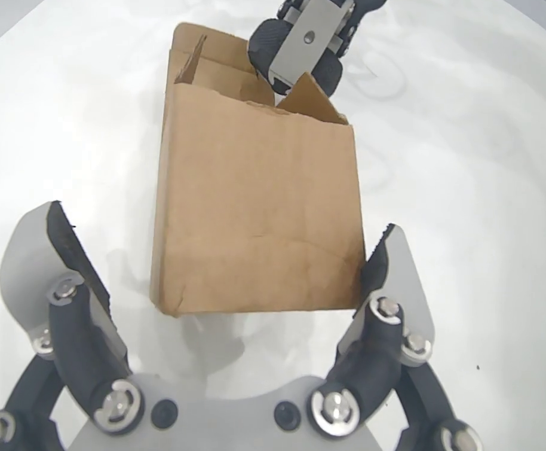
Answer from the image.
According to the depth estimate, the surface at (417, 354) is 0.085 m from the camera.
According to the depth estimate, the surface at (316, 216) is 0.108 m from the camera.
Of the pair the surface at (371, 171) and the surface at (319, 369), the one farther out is the surface at (371, 171).
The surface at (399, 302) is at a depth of 0.096 m.
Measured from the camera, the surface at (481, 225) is 0.264 m away.
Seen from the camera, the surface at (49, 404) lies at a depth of 0.069 m.
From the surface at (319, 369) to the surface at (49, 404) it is 0.145 m.
